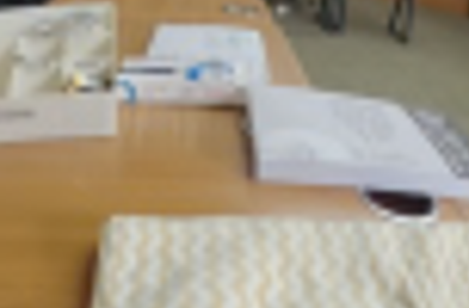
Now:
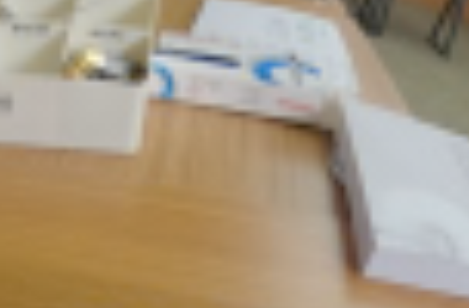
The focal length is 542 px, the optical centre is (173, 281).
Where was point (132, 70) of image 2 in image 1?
[105, 84]
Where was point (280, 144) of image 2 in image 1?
[207, 119]
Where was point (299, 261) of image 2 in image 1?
[217, 177]
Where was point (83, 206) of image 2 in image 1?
[85, 165]
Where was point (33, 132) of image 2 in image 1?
[49, 129]
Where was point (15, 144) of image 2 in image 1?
[38, 139]
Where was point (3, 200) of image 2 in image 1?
[37, 168]
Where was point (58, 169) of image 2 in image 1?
[68, 149]
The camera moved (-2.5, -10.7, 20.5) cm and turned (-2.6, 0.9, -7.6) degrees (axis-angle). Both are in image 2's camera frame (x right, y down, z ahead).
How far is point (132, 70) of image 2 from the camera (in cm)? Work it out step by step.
In image 1: (105, 84)
Lens distortion: too large to triangulate
Estimated depth ≈ 35.0 cm
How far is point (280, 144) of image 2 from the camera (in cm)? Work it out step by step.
In image 1: (207, 119)
Lens distortion: too large to triangulate
Estimated depth ≈ 41.0 cm
